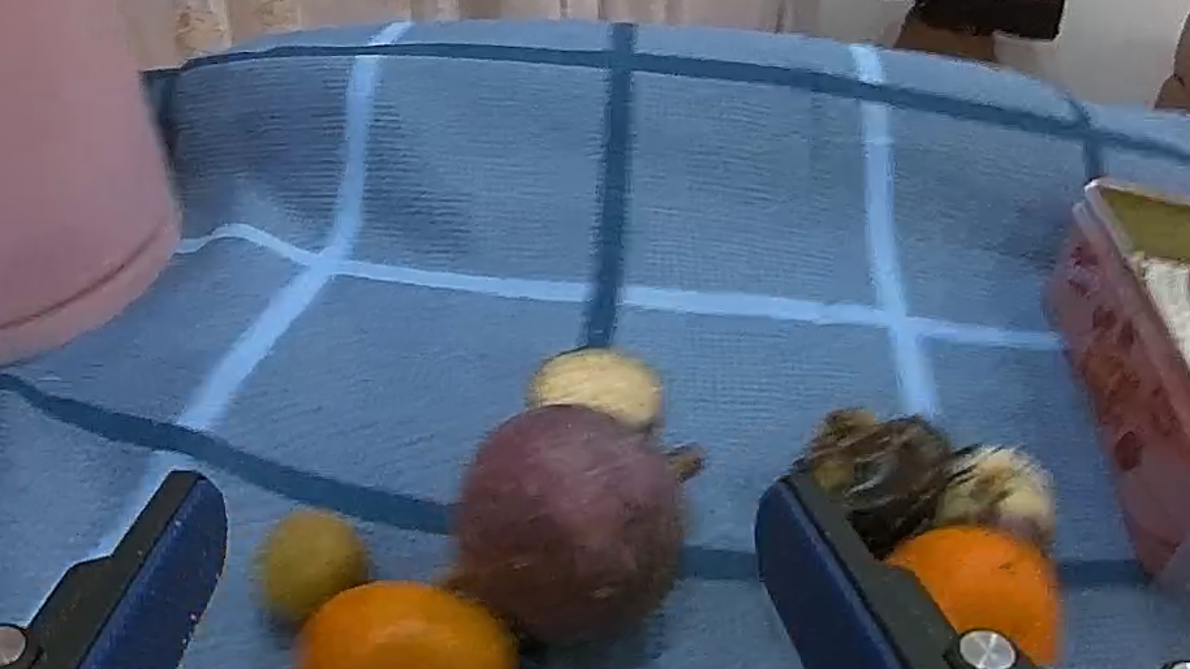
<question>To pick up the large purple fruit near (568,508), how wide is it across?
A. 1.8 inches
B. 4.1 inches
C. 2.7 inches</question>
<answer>A</answer>
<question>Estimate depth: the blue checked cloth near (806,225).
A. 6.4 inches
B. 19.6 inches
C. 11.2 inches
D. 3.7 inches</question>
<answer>C</answer>
